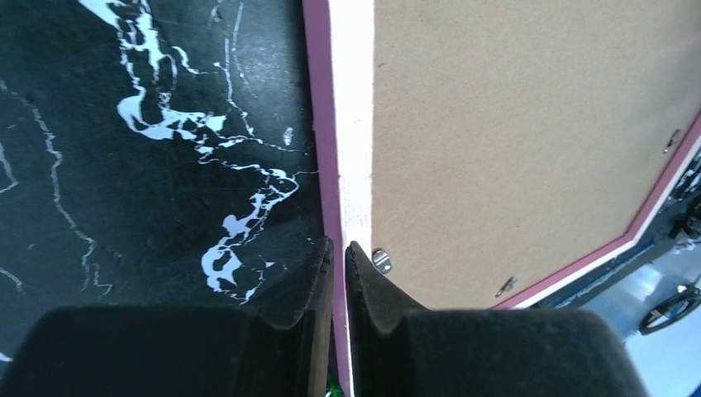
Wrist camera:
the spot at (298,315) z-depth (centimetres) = 7.1
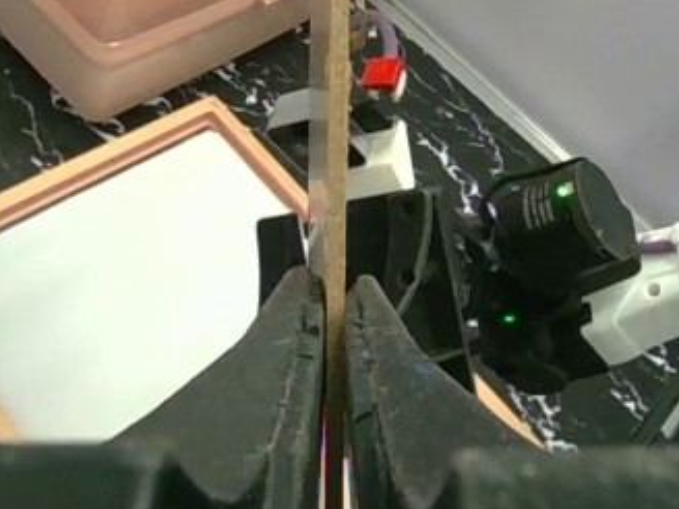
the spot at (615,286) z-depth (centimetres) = 50.1
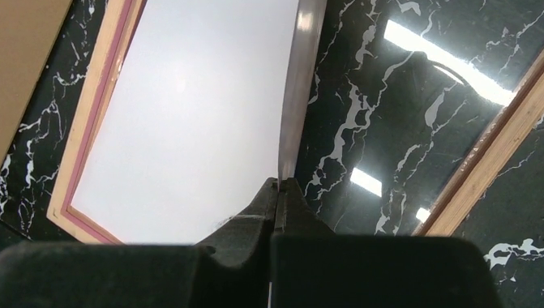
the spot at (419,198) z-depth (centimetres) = 27.4
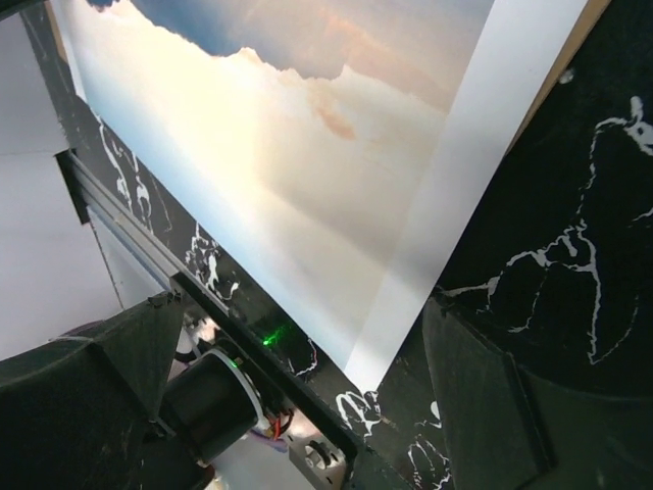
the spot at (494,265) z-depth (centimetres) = 12.6
